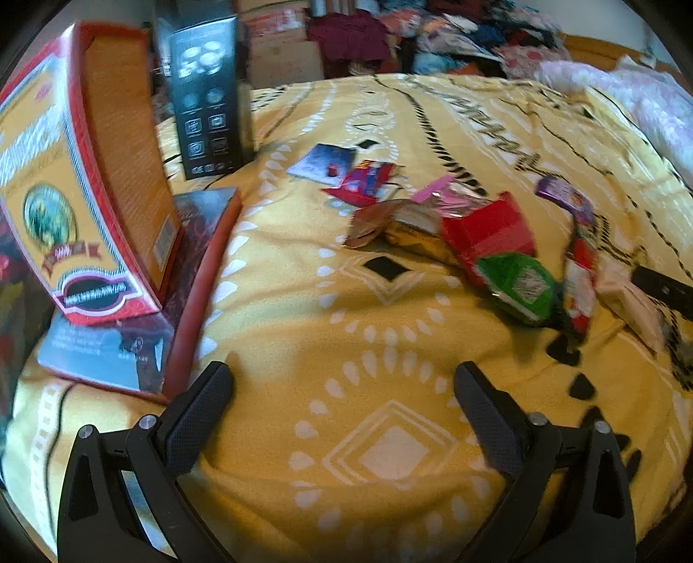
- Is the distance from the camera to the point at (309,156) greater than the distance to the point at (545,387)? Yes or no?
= yes
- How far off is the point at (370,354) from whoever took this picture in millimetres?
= 109
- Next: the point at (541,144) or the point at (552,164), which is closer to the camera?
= point at (552,164)
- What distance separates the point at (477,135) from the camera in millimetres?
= 328
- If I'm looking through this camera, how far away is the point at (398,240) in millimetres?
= 146
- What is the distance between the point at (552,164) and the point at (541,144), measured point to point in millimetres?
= 119
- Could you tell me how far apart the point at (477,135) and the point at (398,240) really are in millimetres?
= 331
